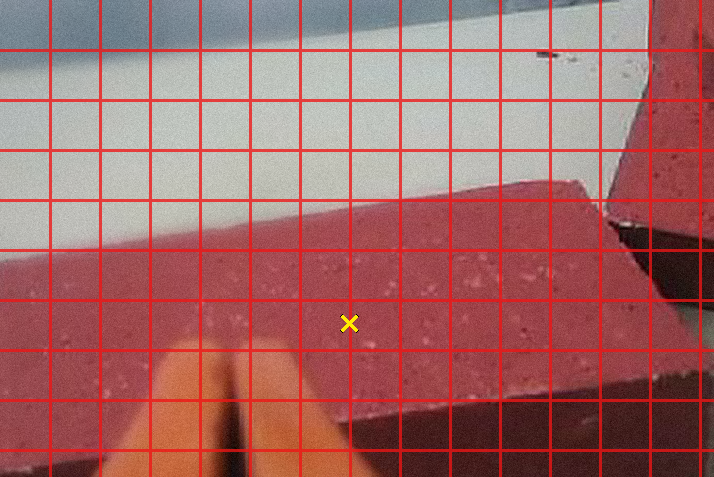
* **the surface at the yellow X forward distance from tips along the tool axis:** 8 in
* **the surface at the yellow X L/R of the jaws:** Right
